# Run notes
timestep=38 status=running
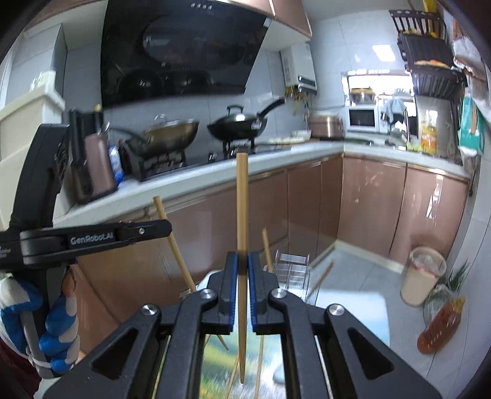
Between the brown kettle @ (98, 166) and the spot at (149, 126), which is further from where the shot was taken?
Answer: spot at (149, 126)
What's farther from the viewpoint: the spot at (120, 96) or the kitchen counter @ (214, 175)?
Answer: spot at (120, 96)
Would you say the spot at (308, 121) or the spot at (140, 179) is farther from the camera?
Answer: spot at (308, 121)
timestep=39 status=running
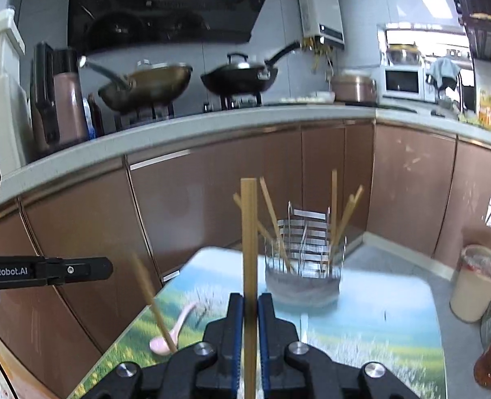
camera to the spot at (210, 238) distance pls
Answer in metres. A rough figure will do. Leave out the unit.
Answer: 0.68
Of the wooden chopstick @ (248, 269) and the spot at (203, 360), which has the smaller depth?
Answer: spot at (203, 360)
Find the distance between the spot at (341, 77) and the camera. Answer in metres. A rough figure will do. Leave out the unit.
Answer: 1.42
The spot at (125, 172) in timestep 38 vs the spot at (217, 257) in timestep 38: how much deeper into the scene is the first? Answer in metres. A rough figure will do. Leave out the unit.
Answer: 0.15
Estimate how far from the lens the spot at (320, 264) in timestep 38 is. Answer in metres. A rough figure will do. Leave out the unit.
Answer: 1.20
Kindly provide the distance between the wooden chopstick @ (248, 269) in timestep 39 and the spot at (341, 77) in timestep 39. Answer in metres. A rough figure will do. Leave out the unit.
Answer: 1.68
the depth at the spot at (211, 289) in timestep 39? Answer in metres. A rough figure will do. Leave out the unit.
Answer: 0.50
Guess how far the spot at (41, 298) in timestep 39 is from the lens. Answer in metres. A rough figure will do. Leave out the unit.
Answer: 0.40
